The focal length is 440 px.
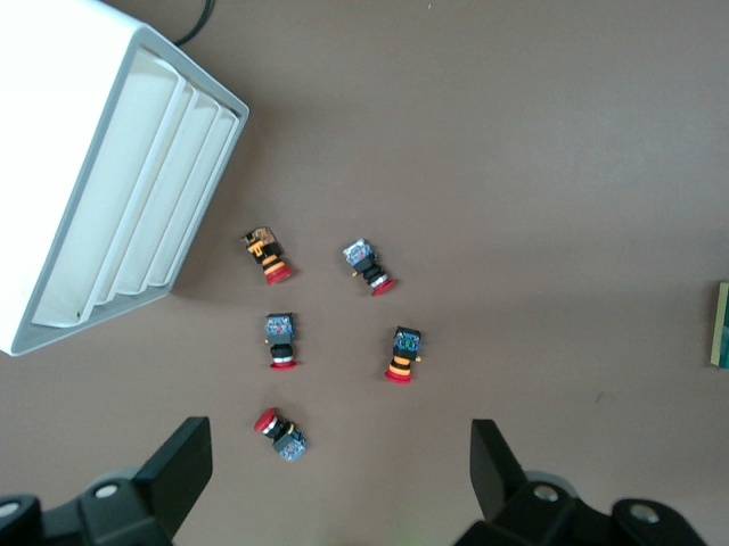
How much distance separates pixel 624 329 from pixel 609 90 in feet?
1.097

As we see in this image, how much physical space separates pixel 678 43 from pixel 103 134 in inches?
27.09

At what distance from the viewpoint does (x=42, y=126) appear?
1.090ft

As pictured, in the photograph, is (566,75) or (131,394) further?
(131,394)

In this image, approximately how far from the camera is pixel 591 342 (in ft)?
2.103

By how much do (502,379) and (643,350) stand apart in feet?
0.685

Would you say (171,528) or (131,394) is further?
(131,394)

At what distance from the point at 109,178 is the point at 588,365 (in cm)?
64.6

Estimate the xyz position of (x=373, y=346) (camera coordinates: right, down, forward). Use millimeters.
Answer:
(7, 100, 644)

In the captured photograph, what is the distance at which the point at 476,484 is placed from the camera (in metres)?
0.140

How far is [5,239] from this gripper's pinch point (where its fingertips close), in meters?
0.345

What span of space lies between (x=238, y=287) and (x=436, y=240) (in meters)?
0.290

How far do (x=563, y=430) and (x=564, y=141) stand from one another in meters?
0.423

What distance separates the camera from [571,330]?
2.093 ft

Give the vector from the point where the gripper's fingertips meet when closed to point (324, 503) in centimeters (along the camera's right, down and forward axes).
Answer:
(-5.8, 29.0, 52.1)

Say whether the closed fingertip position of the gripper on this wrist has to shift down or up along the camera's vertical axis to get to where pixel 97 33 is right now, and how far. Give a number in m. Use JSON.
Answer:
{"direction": "up", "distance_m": 0.241}

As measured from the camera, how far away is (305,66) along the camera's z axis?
585 millimetres

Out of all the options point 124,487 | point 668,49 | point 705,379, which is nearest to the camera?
point 124,487

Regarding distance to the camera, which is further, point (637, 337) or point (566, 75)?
point (637, 337)

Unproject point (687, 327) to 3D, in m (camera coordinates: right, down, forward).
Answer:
(0.465, 0.072, 0.636)

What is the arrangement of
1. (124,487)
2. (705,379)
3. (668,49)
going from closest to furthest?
(124,487)
(668,49)
(705,379)

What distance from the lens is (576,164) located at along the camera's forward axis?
602mm

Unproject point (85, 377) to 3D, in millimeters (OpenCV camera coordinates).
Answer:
(-423, 149, 657)

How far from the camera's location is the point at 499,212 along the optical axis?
61.3 centimetres

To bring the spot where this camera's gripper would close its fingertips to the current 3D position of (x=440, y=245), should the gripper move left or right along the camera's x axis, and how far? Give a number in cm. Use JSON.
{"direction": "right", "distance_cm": 11.2}

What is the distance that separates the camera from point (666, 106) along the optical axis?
59.0 centimetres

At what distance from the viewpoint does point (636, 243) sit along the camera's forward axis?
2.030 feet
